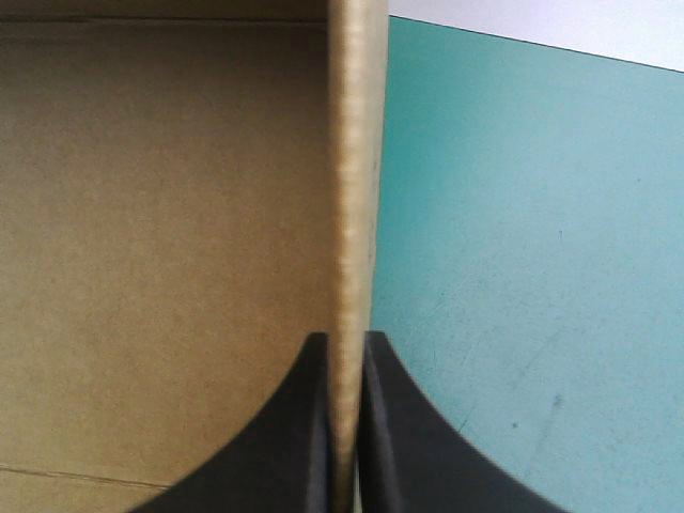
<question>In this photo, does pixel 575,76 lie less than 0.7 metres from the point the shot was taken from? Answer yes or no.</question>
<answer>Yes</answer>
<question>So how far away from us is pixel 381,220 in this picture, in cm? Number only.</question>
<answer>50.5</answer>
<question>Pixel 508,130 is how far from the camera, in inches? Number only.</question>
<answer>20.8</answer>
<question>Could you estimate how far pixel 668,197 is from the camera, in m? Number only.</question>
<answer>0.464</answer>
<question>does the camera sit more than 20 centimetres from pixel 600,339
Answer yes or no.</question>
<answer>Yes</answer>
